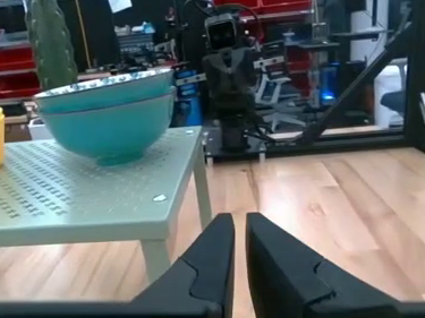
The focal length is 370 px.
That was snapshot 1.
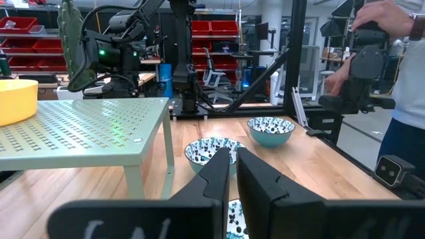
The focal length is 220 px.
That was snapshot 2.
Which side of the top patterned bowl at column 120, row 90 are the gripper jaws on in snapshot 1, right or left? right
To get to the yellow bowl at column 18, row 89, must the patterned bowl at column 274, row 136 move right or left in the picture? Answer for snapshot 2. left
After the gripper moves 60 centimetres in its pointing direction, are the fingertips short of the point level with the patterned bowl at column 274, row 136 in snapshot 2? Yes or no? No.
